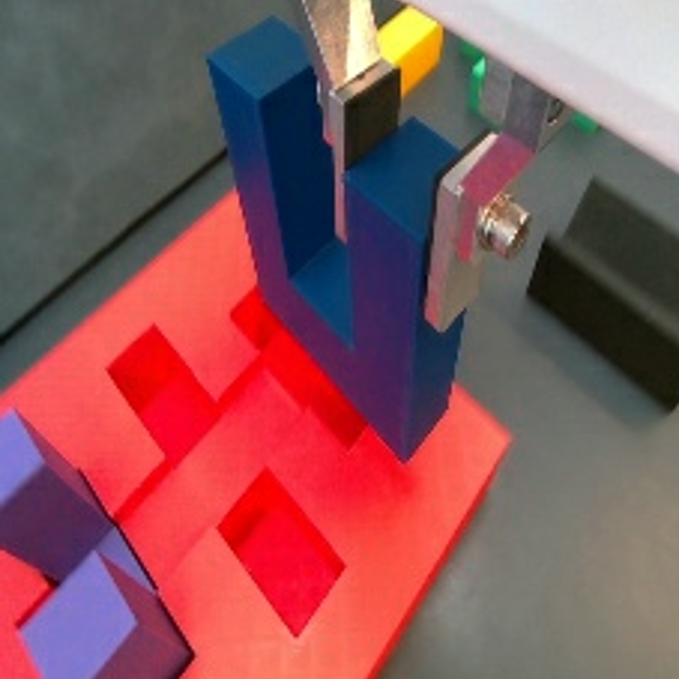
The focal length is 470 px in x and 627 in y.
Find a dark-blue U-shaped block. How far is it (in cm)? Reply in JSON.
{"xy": [354, 306], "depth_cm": 16.7}
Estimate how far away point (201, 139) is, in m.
0.416
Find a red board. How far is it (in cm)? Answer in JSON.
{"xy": [291, 551], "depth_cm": 27.4}
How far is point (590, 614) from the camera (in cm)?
26.9
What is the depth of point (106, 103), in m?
0.372
